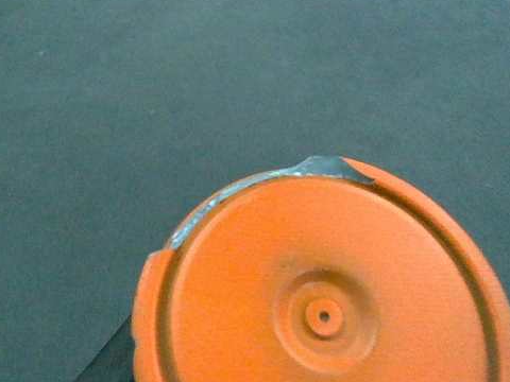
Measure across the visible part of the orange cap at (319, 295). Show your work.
True size: about 5.4 cm
Endpoints: (136, 295), (504, 295)
Size in pixels = 504 - 136 = 368 px
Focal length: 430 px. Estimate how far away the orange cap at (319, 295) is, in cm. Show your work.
Depth = focal length * true size / size in pixels = 430 * 5.4 / 368 = 6.3 cm
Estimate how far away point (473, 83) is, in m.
0.439
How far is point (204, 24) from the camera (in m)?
0.540
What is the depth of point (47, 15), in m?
0.570
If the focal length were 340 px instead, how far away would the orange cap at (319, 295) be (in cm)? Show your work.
Depth = focal length * true size / size in pixels = 340 * 5.4 / 368 = 5.0 cm
